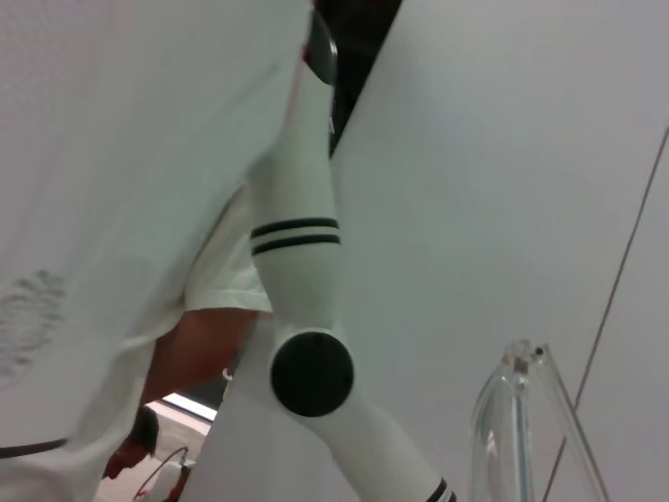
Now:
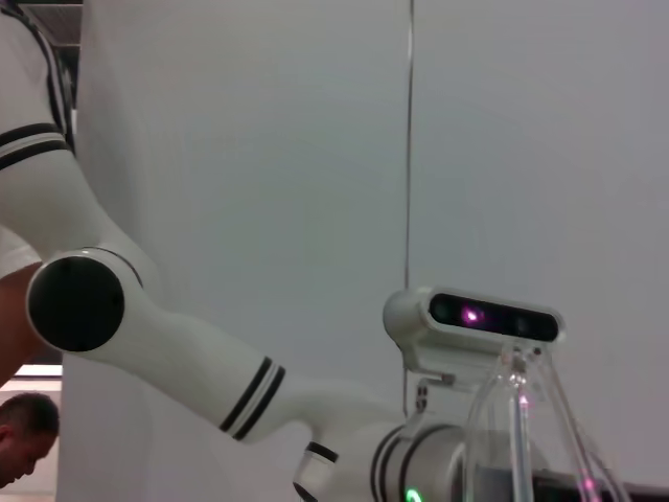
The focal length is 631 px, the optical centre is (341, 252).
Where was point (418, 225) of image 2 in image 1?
[588, 404]
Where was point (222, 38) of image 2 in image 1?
[459, 174]
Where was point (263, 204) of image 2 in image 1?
[446, 328]
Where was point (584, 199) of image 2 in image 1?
out of view
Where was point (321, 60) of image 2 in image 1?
[542, 220]
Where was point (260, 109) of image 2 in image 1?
[472, 244]
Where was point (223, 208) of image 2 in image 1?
[408, 318]
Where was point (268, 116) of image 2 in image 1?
[476, 253]
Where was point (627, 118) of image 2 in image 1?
out of view
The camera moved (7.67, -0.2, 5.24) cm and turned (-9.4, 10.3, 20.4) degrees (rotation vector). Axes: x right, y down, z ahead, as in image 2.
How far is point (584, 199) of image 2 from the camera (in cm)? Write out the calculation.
In image 1: out of view, so can't triangulate
Depth: about 72.0 cm
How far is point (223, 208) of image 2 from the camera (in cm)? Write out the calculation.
In image 1: (408, 318)
Lens distortion: small
With the camera's turn undone = (408, 318) rotated by (9.4, -10.3, -20.4) degrees = (297, 209)
Parallax in x = 297 - 223 = 74 px
Pixels from centre = 297 - 341 = -44 px
Depth = (focal length * move right - pixels from centre * move ahead) / parallax = (631 * 7.67 - (-44) * 5.24) / 74 = (4839.77 - (-230.56)) / 74 = 5070.33 / 74 = 68.5 cm
